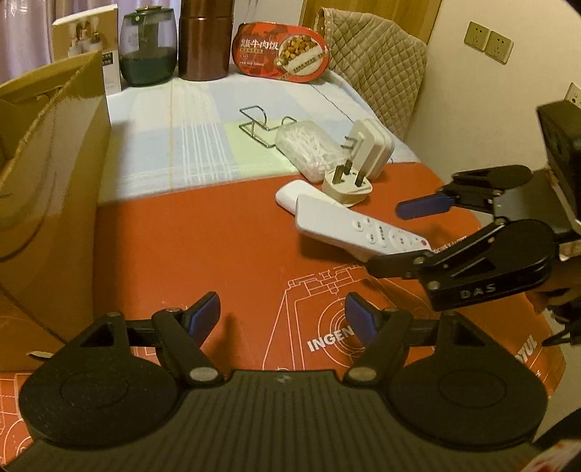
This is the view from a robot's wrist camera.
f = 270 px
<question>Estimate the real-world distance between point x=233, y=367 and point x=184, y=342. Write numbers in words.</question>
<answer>eleven centimetres</answer>
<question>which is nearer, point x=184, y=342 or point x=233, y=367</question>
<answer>point x=184, y=342</answer>
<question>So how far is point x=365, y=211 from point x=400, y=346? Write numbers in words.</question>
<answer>twenty-three centimetres</answer>
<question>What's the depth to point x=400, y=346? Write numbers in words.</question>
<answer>seven centimetres</answer>
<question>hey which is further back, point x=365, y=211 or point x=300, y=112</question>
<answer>point x=300, y=112</answer>
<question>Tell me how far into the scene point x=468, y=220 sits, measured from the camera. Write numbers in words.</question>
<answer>thirty-two centimetres</answer>
